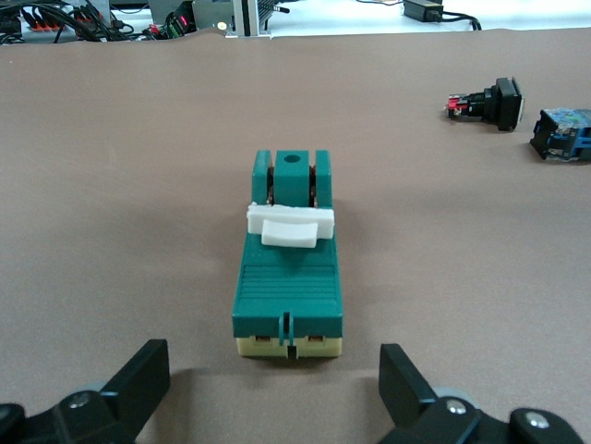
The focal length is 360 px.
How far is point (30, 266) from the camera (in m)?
0.201
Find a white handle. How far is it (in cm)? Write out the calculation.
Location: (291, 227)
Endpoints: (249, 224), (332, 229)
Apparent size = sqrt((332 - 249)^2 + (229 - 224)^2) = 83 px
True size ≈ 3.7 cm
Depth = focal length * true size / apparent size = 360 * 3.7 / 83 = 16.0 cm
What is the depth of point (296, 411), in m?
0.137
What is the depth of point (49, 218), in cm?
23.6
